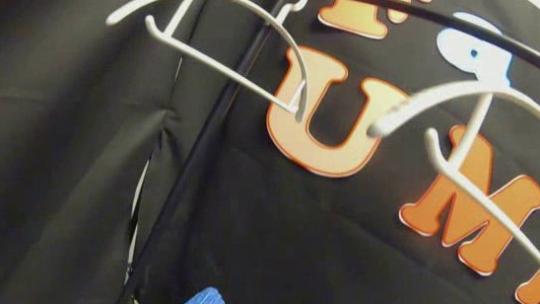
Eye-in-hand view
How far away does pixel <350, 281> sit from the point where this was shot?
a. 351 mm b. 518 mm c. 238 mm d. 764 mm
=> d. 764 mm
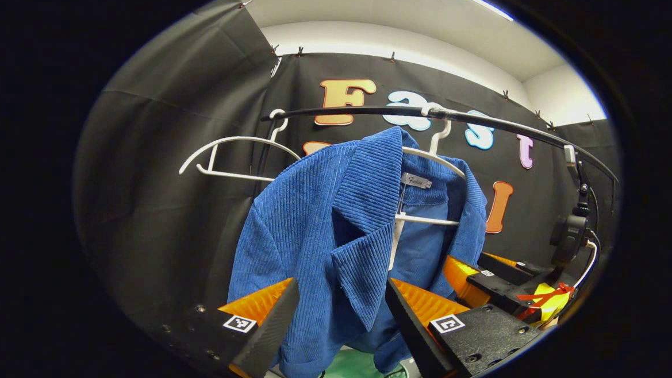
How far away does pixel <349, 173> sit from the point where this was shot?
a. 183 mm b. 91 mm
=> a. 183 mm
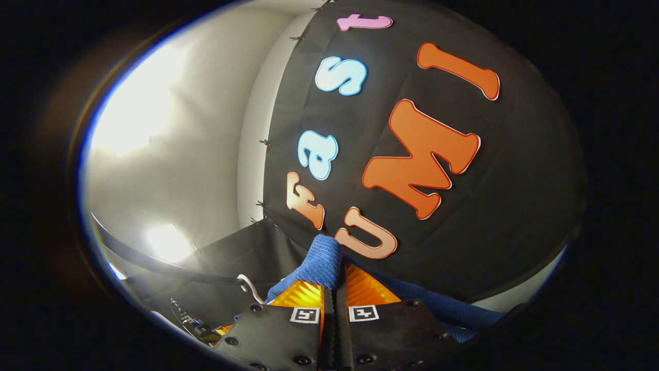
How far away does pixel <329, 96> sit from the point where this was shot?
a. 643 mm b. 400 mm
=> a. 643 mm
